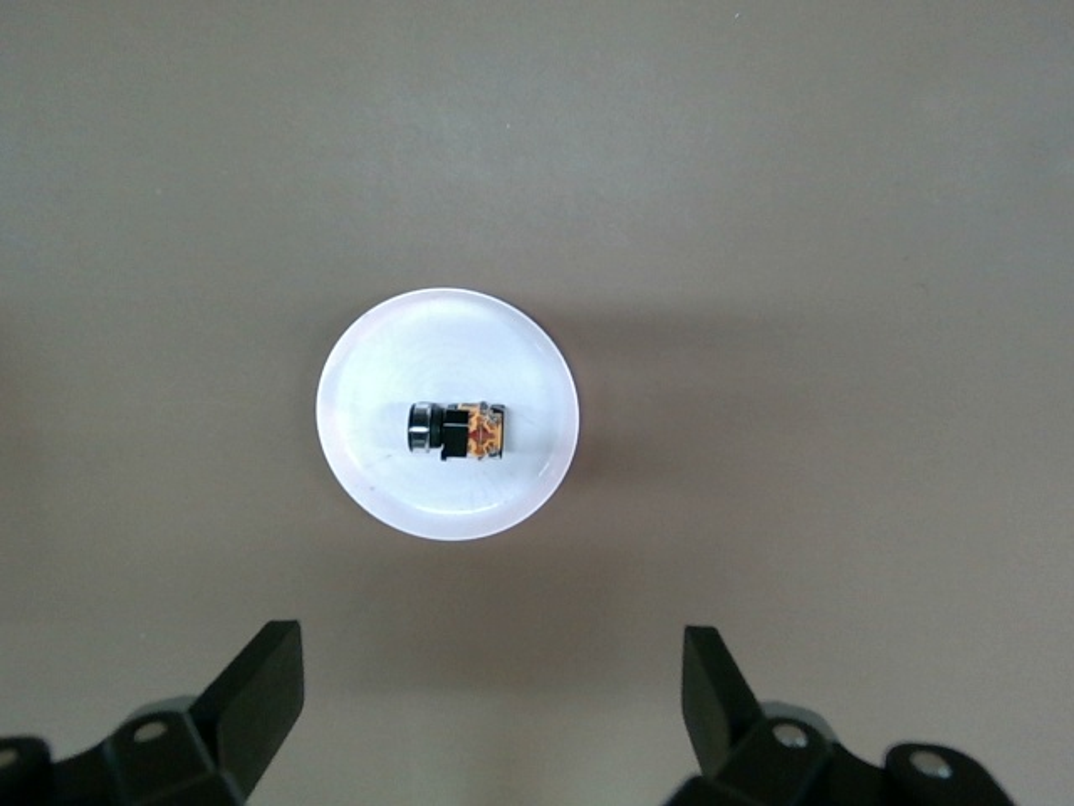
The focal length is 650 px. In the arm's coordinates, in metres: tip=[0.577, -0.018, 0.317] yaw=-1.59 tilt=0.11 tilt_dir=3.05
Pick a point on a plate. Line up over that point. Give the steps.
Plate: pixel (438, 345)
Going straight down, the gripper lands at: (525, 389)
Gap right in the image ~ -0.061 m
Gap up in the image ~ 0.033 m
Image right, in the arm's axes = (cos(yaw), sin(yaw)) = (cos(-1.59), sin(-1.59)) = (-0.019, -1.000)
Image up, in the arm's axes = (-sin(yaw), cos(yaw)) = (1.000, -0.019)
Move = gap right * image right + gap up * image up = -0.061 * (-0.019, -1.000) + 0.033 * (1.000, -0.019) = (0.034, 0.060) m
Target = tip + move = (0.577, -0.018) + (0.034, 0.060) = (0.611, 0.042) m
Length of the move = sqrt(0.034**2 + 0.060**2) = 0.069 m
Lined up already (within 0.02 m)? 0.069 >= 0.02, so no
